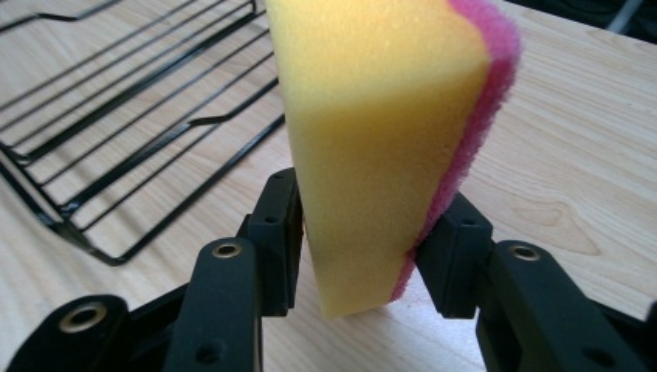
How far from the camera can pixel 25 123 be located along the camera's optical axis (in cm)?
22.1

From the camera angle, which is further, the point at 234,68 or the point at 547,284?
the point at 234,68

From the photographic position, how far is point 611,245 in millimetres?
150

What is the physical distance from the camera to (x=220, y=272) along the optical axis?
64 mm

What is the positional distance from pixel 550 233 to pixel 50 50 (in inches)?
14.53

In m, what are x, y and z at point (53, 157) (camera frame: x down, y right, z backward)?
(-0.018, -0.166, -0.202)

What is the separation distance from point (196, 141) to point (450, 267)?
172 mm

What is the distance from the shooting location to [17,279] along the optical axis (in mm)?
160

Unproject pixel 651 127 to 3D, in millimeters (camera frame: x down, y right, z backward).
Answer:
(-33, 181, -187)

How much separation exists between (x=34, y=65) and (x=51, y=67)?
1.5cm

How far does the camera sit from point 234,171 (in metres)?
0.188

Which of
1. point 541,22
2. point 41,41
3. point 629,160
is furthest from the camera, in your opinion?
point 41,41

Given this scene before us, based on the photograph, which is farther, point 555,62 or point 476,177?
point 555,62

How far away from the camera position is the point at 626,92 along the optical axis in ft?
0.665

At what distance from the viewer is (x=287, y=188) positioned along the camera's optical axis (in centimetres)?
9.3

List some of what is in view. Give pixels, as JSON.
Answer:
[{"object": "sponge", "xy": [388, 148]}]

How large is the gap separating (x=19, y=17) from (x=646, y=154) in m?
0.481

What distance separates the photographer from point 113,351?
0.052 metres
